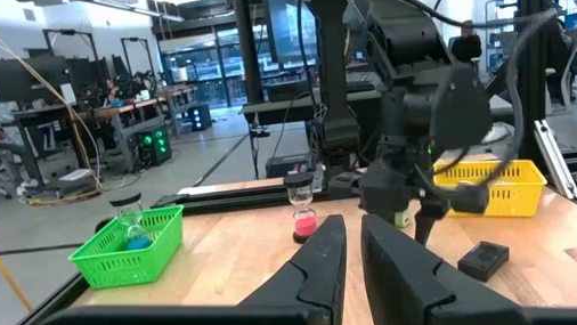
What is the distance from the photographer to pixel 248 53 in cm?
110.8

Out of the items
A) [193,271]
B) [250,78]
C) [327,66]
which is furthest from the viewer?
[250,78]

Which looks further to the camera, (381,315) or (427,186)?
(427,186)

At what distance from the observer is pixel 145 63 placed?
15.376ft

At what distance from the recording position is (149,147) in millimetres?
4286

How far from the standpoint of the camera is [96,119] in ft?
12.84

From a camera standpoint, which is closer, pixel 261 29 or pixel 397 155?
pixel 397 155

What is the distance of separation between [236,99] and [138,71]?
1226mm

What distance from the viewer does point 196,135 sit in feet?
17.72

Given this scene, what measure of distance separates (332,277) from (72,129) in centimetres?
445.3

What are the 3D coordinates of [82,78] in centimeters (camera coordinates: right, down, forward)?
(-208.1, -85.8, 388.7)

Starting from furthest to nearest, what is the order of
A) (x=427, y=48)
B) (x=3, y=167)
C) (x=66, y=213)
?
(x=3, y=167)
(x=66, y=213)
(x=427, y=48)

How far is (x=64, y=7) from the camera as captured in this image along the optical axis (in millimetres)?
4410

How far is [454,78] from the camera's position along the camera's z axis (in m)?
0.31

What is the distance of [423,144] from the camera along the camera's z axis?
37.9cm

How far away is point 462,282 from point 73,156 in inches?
184.49

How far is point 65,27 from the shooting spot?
14.534ft

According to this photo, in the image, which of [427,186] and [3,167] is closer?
[427,186]

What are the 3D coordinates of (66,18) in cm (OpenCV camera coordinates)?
(-255.4, -166.2, 442.8)

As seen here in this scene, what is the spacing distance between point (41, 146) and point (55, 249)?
1.52 meters

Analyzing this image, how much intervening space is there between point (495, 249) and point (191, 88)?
460.0 cm

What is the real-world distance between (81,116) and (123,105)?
427mm

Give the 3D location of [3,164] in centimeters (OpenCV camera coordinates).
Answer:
(-283.8, 2.3, 388.0)
